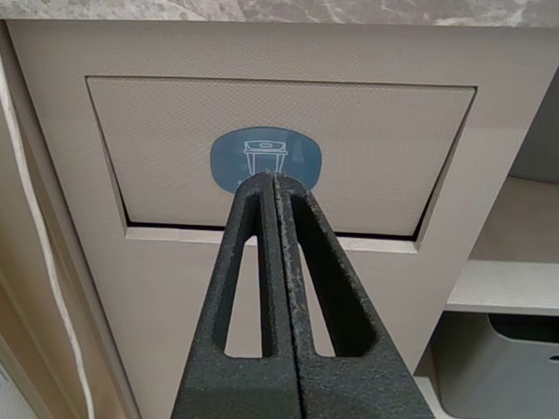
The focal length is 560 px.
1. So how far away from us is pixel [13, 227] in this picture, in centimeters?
49.0 cm
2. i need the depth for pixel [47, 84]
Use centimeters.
42.9 cm
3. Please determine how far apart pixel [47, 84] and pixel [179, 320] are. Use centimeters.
36.6 cm
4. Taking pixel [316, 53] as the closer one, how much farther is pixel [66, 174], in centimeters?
9.6 cm
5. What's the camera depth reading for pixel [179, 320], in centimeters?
70.1 cm
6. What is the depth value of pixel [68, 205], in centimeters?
53.9 cm
